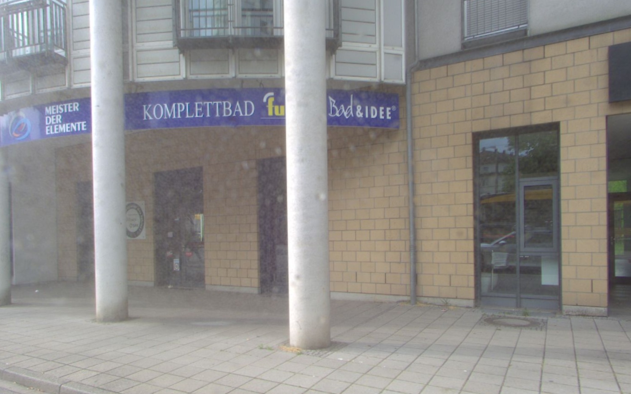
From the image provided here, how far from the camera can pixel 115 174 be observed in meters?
7.11

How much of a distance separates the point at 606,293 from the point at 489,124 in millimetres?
3117

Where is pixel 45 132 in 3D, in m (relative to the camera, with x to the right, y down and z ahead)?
(-5.14, -1.20, 8.26)

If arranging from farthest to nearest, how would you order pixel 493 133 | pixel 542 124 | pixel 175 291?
pixel 175 291, pixel 493 133, pixel 542 124

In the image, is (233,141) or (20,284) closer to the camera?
(233,141)

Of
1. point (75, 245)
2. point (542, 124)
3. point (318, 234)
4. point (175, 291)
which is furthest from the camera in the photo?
point (75, 245)

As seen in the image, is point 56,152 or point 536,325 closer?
point 536,325

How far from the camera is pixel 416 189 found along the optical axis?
8.46m

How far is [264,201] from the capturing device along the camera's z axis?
10390 mm

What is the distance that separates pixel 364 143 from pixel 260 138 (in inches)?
97.3

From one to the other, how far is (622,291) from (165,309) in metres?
9.51

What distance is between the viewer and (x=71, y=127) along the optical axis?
8067mm

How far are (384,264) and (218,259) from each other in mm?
4155

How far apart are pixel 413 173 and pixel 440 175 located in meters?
0.48

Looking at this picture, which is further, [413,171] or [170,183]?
[170,183]

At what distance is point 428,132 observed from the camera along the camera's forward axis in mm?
8392

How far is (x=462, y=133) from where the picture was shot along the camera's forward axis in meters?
8.14

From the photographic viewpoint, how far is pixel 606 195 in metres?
7.16

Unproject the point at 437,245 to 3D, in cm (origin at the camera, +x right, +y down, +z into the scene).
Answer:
(221, 85, 825)

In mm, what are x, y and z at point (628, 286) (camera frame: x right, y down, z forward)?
(7428, 2067, 11084)

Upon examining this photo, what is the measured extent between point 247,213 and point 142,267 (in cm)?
378

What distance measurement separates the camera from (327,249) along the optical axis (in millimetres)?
5310

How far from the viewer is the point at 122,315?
696cm
